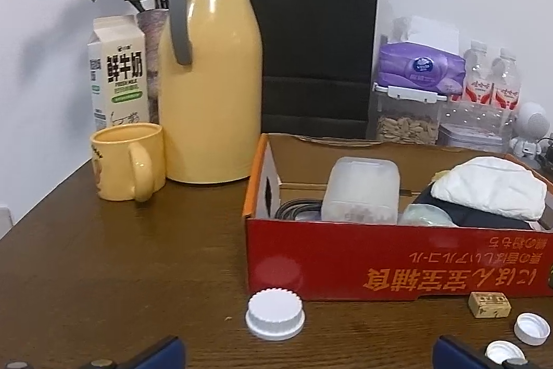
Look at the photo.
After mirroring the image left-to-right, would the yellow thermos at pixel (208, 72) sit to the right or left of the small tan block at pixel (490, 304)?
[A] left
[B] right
B

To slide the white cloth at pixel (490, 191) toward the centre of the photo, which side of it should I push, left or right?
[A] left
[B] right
B

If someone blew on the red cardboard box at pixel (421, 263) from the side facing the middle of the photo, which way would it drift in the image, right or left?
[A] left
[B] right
B

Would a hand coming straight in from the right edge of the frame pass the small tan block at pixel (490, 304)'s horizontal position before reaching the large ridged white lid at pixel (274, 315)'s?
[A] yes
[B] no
A

